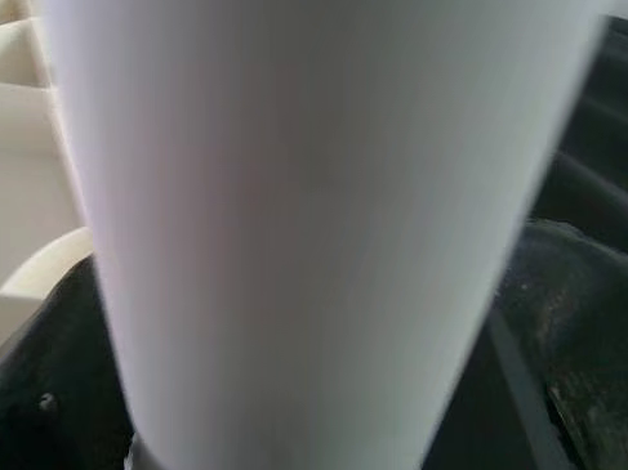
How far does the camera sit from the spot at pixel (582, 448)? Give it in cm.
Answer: I'd estimate 6.7 cm.
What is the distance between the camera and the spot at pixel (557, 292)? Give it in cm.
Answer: Its depth is about 6.9 cm.
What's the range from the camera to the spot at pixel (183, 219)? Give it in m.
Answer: 0.047 m, roughly.
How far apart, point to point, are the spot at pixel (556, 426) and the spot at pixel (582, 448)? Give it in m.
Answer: Roughly 0.005 m in a straight line.
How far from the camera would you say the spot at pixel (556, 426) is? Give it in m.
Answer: That's 0.066 m.
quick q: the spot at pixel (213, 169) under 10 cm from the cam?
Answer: yep
